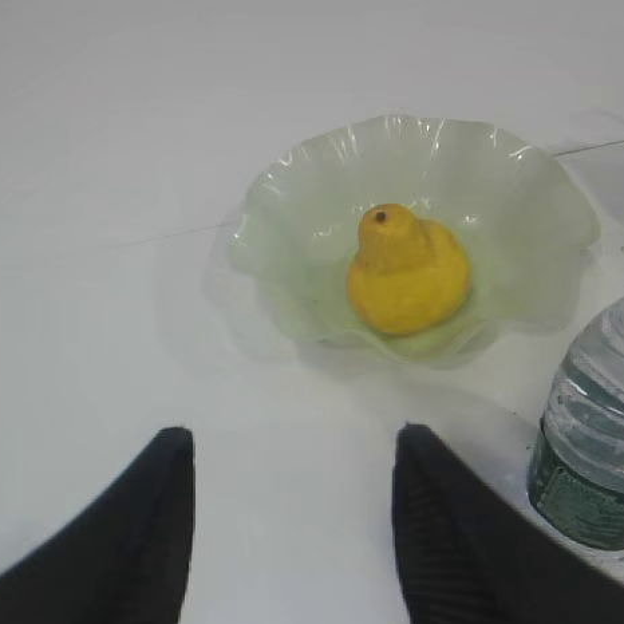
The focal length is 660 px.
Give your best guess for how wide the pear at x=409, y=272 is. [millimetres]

about 71 mm

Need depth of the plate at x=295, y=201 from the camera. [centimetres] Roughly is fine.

about 47 cm

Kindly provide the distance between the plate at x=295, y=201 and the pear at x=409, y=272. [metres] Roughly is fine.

about 0.12 m

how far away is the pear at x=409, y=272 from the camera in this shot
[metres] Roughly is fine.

about 0.38 m

